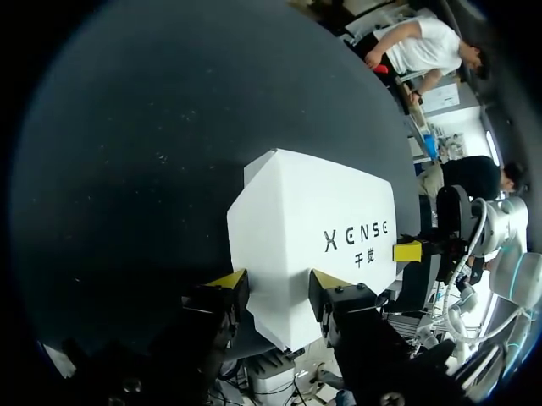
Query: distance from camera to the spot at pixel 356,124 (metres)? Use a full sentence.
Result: In camera coordinates, the spot at pixel 356,124 has a depth of 0.263 metres.
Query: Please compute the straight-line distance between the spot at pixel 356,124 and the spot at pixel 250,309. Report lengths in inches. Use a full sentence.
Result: The Euclidean distance from the spot at pixel 356,124 to the spot at pixel 250,309 measures 12.1 inches.
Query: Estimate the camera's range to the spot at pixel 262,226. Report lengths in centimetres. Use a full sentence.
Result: The distance between the lens and the spot at pixel 262,226 is 11.2 centimetres.
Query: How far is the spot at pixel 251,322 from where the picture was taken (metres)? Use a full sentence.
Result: The estimated depth of the spot at pixel 251,322 from the camera is 0.127 metres.
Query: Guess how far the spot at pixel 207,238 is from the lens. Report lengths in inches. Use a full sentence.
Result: From the lens, the spot at pixel 207,238 is about 4.6 inches away.
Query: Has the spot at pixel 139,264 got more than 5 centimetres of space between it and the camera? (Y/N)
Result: Y
